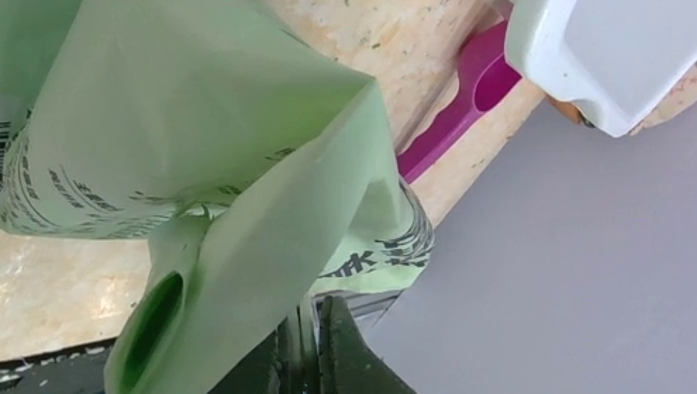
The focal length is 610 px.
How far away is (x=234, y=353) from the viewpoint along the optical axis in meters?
0.103

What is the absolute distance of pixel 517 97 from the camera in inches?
28.18

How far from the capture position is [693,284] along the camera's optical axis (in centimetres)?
78.1

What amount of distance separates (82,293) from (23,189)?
8.90 inches

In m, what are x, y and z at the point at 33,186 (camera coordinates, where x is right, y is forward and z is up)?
(-0.082, 0.154, 0.003)

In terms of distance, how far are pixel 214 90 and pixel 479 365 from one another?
34.35 inches

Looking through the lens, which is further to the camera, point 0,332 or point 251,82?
point 0,332

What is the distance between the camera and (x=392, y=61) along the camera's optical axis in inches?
17.53

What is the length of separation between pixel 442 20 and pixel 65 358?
358mm

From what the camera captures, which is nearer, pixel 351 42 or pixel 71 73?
pixel 71 73

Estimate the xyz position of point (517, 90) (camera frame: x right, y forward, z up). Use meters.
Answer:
(0.187, 0.700, 0.118)

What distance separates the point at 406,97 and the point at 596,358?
20.89 inches

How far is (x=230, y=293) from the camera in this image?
0.100 meters

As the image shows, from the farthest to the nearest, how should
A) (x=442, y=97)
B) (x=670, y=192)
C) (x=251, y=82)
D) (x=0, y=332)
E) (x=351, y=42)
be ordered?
(x=670, y=192)
(x=442, y=97)
(x=351, y=42)
(x=0, y=332)
(x=251, y=82)

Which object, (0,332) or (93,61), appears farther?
(0,332)

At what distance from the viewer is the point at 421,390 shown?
0.948 m

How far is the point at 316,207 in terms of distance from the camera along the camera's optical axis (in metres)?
0.091

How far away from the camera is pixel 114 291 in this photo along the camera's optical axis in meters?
0.386

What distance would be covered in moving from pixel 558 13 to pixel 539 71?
0.99 inches

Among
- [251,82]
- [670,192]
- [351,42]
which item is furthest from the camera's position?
[670,192]

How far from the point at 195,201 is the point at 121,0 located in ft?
0.139

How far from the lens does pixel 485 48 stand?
48.8 cm

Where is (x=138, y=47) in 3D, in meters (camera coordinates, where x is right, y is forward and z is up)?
(-0.040, 0.114, 0.028)
